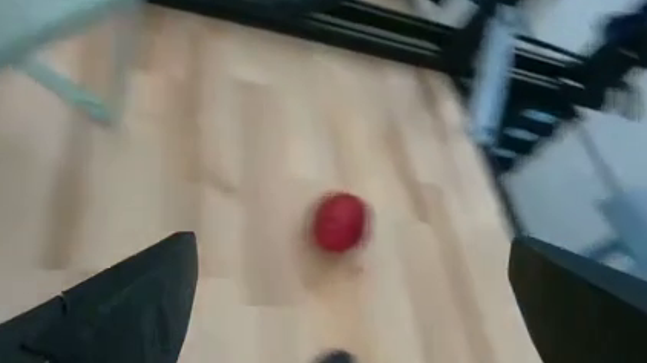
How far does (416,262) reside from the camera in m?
0.42

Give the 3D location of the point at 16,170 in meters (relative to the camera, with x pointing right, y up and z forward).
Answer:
(-0.205, 0.007, 0.323)

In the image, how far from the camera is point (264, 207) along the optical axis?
39.1 centimetres

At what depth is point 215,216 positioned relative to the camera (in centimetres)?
36.7

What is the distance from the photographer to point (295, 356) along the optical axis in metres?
0.33

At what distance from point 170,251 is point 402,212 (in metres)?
0.37

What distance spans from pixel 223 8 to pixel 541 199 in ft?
5.57

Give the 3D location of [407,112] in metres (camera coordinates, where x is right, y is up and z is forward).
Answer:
(0.089, 0.074, 0.535)

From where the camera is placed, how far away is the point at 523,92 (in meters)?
0.66

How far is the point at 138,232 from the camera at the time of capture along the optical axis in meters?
0.34

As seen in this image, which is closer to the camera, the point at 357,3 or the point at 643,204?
the point at 357,3

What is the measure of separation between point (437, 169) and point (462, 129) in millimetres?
84

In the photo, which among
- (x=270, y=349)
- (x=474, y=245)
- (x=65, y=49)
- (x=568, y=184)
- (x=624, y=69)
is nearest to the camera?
(x=270, y=349)

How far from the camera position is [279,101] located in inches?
18.27

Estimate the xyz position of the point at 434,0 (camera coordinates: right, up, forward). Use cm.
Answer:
(15.1, 24.7, 67.4)

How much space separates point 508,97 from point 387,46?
20.4cm

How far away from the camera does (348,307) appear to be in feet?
1.22

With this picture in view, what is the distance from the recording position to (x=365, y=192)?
444 mm

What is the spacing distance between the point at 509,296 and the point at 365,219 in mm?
168

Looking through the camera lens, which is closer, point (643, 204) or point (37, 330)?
point (37, 330)

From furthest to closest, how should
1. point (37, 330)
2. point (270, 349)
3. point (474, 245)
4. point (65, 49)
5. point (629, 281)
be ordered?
point (474, 245), point (65, 49), point (270, 349), point (629, 281), point (37, 330)

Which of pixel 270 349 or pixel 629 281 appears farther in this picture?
pixel 270 349

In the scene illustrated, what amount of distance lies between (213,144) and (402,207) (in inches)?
6.95
